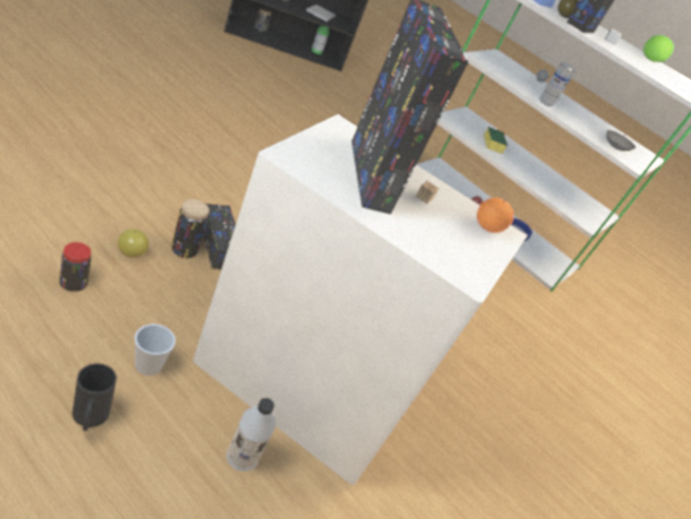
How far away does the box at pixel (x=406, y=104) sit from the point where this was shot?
Roughly 0.94 metres from the viewpoint.
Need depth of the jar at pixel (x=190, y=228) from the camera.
It's 1.56 metres away.
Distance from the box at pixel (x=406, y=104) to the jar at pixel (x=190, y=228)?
Straight line: 0.80 metres.
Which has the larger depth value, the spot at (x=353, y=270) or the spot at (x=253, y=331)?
The spot at (x=253, y=331), it's more distant.
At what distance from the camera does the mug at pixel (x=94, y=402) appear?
I'd estimate 1.15 metres.
